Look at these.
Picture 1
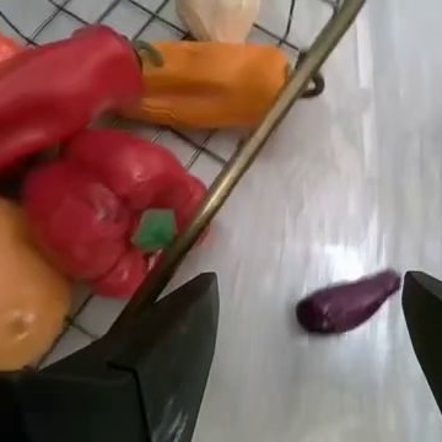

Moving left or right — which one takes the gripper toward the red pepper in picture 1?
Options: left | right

left

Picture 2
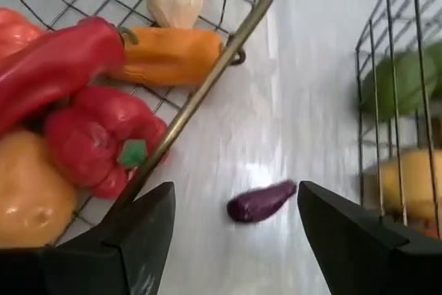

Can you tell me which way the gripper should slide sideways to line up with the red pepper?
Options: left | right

left

